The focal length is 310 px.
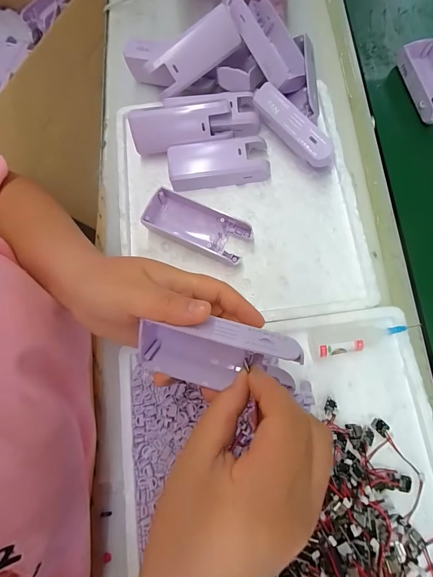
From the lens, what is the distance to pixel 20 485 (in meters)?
0.200

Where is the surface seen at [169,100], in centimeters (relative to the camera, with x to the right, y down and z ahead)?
(-5.2, -21.8, 34.5)

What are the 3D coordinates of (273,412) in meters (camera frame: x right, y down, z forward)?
(0.029, 0.059, 0.158)

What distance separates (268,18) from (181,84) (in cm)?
12.0

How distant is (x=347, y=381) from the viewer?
0.295 meters

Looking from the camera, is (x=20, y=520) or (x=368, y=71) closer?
(x=20, y=520)

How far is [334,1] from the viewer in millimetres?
409

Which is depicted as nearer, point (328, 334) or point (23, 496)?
point (23, 496)

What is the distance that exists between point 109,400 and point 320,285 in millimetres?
239

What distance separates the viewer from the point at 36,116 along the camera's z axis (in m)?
0.427

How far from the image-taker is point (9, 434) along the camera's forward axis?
202mm

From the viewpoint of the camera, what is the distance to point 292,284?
316mm

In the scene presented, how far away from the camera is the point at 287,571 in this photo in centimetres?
24.5

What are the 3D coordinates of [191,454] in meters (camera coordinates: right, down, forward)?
(-0.012, 0.084, 0.170)

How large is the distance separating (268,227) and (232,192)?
0.057 meters

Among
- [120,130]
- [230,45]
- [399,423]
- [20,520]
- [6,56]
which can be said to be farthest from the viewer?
[6,56]

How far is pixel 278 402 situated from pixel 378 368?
0.179 meters

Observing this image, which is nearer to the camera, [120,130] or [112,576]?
[112,576]

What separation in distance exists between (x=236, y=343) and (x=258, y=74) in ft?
1.026

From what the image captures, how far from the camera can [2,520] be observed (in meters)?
0.189

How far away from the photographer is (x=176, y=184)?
34.0 cm

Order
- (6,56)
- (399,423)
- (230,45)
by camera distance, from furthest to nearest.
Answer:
(6,56)
(230,45)
(399,423)

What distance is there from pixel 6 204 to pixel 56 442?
0.208m
